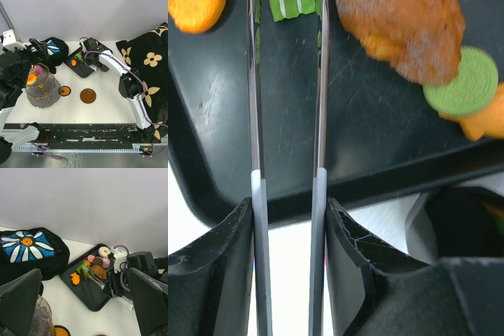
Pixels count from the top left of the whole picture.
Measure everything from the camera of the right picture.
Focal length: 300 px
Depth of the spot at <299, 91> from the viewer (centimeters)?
about 21.2 cm
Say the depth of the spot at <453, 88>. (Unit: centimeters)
about 20.7 cm
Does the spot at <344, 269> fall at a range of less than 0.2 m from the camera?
yep
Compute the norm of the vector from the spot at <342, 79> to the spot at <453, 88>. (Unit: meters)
about 0.072 m
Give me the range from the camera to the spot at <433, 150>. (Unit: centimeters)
about 23.4 cm
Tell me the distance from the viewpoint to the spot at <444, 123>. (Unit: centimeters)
about 23.0 cm
